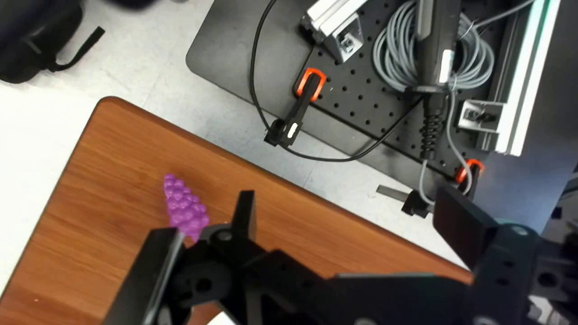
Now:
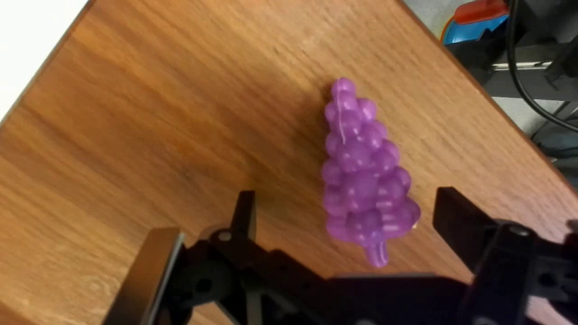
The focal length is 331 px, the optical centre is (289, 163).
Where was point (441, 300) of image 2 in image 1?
on the gripper
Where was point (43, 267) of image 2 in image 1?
[67, 281]
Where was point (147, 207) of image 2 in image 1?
[106, 245]
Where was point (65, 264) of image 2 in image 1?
[77, 278]
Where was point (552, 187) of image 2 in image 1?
[286, 195]
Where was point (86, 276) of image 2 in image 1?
[87, 281]
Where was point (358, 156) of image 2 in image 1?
[174, 205]
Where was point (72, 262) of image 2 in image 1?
[79, 276]
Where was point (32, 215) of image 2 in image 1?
[60, 259]
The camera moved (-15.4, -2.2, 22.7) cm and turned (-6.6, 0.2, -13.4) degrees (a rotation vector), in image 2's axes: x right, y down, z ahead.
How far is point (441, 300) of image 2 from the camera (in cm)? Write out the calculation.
Same point in image 1: it moves with the camera, so can't triangulate
Estimated depth ≈ 8.6 cm
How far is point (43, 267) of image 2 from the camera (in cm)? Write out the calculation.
Same point in image 1: (67, 281)
Lens distortion: small
Corrected for the turn = (67, 281) rotated by (6.6, -0.2, 13.4) degrees = (54, 187)
Shift in y = 187 − 267 = -80 px
Pixels from centre = 187 − 163 = 24 px
Depth = (focal length × move down − pixels from centre × move ahead) / shift = (331 × (-2.2) − 24 × 22.7) / (-80) = (-728.2 − 544.8) / (-80) = -1273 / (-80) = 15.9 cm
